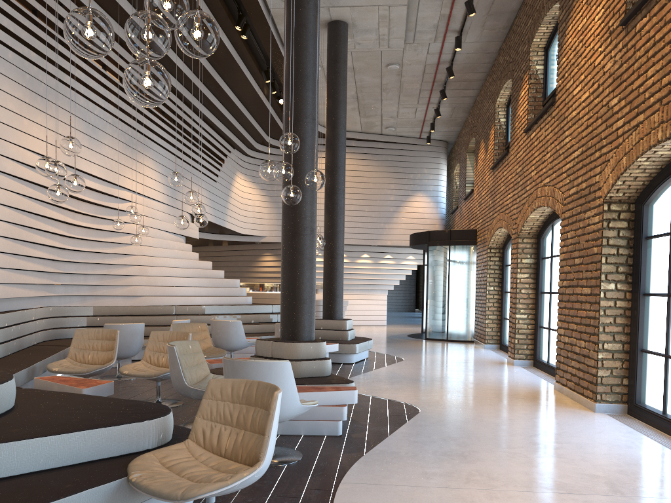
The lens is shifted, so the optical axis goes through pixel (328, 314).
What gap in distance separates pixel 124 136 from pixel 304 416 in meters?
6.68

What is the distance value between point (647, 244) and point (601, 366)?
1322mm

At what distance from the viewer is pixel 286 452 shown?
4376mm

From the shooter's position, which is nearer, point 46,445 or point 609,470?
point 46,445

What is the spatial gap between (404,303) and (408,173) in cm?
1743

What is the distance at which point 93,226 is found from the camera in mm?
9135

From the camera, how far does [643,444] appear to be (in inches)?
190

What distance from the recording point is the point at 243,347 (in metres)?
9.02

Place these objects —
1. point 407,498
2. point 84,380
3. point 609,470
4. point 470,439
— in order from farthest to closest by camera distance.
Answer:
point 84,380
point 470,439
point 609,470
point 407,498

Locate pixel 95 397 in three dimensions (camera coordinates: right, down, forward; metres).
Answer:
(-1.46, 0.53, 3.62)

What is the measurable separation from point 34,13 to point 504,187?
805 cm

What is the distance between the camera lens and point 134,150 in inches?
388

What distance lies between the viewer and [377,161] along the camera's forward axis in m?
18.4

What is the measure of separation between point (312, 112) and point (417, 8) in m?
5.44

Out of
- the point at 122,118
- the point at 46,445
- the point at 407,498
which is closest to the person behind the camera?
the point at 46,445

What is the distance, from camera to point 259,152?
1767 cm

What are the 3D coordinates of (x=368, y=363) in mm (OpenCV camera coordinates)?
(680, 852, 9870)

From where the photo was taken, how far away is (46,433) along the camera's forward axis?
108 inches

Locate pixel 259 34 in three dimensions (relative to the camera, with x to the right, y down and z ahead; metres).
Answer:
(-1.29, -5.18, 10.69)

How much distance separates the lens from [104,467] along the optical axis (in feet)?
9.22

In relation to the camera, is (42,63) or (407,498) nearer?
(407,498)

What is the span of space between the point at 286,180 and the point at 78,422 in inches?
101

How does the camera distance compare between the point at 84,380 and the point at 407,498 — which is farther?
the point at 84,380
